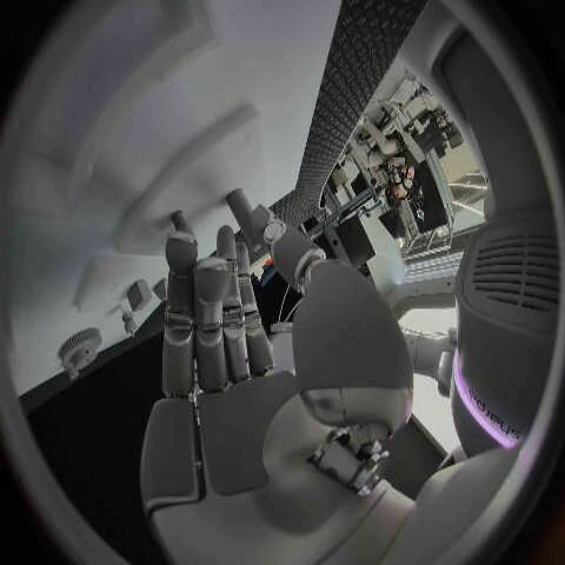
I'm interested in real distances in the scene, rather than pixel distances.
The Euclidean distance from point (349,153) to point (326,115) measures one thousand nine millimetres.
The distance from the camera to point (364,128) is one thousand four hundred twenty-eight millimetres.
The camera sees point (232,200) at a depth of one hundred twenty-one millimetres.
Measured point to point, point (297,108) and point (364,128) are two thousand two hundred seven millimetres apart.
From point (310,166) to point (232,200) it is one hundred twenty-nine millimetres.
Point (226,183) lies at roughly one hundred six millimetres from the camera.
